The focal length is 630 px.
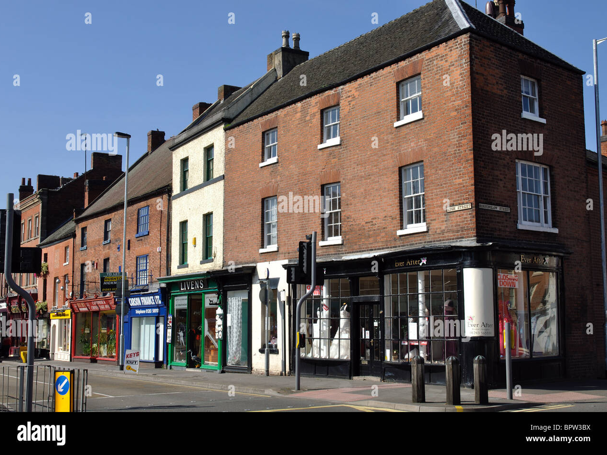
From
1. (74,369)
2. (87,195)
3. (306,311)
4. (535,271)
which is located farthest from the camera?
(87,195)

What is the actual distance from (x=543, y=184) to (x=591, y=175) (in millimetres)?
3783

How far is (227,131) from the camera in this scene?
2525cm

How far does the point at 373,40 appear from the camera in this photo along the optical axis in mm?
21905

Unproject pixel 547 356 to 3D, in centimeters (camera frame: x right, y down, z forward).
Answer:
(665, 352, 1718)

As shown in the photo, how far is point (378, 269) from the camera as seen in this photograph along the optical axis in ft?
58.8

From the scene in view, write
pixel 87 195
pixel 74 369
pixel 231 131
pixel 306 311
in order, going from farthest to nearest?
pixel 87 195 → pixel 231 131 → pixel 306 311 → pixel 74 369

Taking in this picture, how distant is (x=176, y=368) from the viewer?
2721 cm

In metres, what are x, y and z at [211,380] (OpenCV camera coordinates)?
(-2.97, 4.92, 20.33)

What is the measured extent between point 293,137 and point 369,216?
4.74 m

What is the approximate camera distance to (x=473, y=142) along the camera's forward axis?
16.1 meters

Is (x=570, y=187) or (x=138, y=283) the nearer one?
(x=570, y=187)

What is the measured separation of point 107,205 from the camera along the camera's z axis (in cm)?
3725

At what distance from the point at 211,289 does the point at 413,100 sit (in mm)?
11665

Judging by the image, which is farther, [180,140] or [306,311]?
[180,140]

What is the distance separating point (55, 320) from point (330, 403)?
3313 centimetres

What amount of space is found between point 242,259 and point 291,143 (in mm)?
4830

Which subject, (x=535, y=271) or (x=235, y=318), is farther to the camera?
(x=235, y=318)

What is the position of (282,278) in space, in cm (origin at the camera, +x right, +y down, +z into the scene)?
(-72, 172, 2150)

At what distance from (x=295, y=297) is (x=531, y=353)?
24.7 feet

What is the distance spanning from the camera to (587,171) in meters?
20.3

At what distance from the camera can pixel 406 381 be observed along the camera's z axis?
1717 centimetres

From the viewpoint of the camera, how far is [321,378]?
1967 cm
